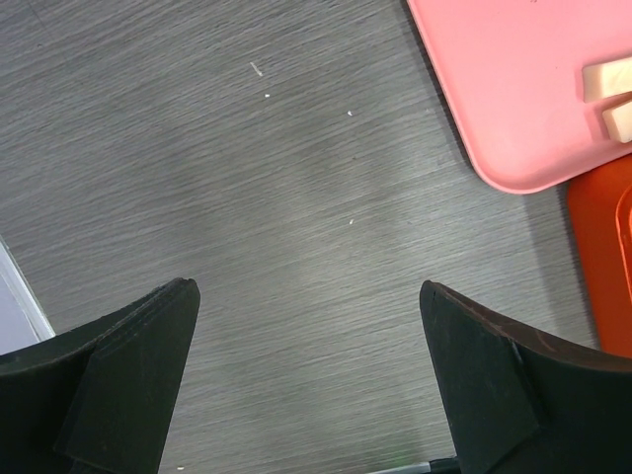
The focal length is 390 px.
Which is the far one, the surface at <169, 345> or the surface at <162, 184>? -> The surface at <162, 184>
For this image, determine the depth of the surface at <475, 394>. A rough figure will do. -> 4 inches
Tell me the distance between the camera and the surface at <317, 136>. A rough figure will do. -> 10 inches
Depth to the surface at <495, 192>, please. A rough figure will do. -> 10 inches
